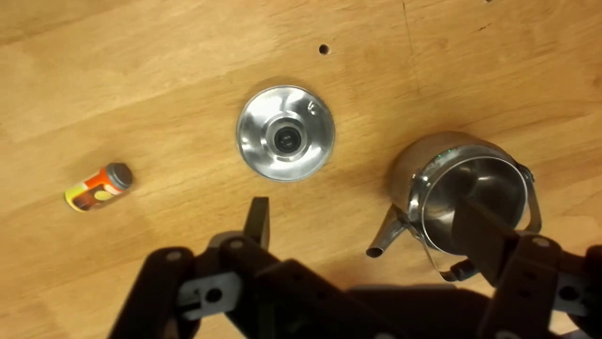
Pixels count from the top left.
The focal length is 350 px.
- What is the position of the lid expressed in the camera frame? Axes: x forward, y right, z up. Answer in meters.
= 0.334, -0.037, 0.015
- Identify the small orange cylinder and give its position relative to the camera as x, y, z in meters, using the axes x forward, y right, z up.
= 0.316, -0.186, -0.014
